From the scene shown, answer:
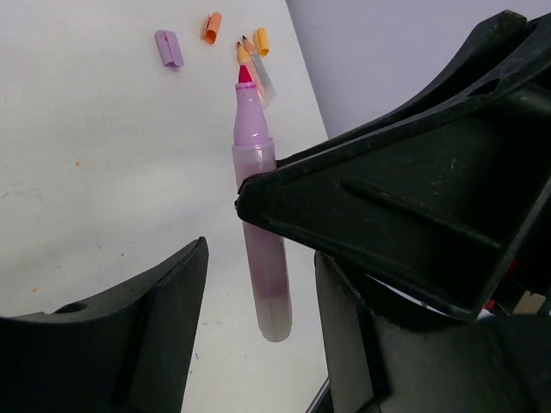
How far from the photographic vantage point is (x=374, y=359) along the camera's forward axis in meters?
0.062

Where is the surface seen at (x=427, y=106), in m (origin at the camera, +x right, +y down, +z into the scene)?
(0.058, -0.039, 0.128)

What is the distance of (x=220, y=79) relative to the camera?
46.6 centimetres

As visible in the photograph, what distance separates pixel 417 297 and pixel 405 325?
0.044 metres

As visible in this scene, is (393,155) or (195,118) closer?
(393,155)

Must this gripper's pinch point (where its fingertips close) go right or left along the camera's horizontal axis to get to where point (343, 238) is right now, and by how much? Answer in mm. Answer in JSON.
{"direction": "right", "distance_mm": 28}

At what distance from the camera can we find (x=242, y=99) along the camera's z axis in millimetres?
114

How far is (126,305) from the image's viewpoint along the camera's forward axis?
7.6 centimetres

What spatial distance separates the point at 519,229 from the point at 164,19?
43.9cm

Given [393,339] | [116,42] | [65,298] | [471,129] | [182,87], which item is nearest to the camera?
[393,339]

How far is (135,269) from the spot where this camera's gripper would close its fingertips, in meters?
0.213

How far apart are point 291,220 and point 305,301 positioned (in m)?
0.443

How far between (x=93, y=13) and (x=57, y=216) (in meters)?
0.209

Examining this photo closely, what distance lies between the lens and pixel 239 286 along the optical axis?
1.380 feet

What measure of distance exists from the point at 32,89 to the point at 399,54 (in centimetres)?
60.6

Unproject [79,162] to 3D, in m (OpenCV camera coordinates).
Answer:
(-0.171, -0.041, 0.294)

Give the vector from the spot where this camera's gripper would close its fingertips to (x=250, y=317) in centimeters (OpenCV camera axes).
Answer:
(-2.5, 11.9, 27.6)

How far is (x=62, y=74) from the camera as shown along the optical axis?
0.296 m

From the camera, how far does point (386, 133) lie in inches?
3.90

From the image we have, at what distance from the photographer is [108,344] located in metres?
0.062

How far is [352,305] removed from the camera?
0.267 ft

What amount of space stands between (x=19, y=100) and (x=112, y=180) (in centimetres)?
9.3

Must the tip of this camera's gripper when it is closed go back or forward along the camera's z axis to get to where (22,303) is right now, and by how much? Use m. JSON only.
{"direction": "forward", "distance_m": 0.094}

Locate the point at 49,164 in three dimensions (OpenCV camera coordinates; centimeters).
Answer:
(-18.5, -3.6, 27.4)

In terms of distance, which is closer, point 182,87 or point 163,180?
point 163,180

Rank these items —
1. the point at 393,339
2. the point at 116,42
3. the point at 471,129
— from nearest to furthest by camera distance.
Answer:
the point at 393,339 < the point at 471,129 < the point at 116,42
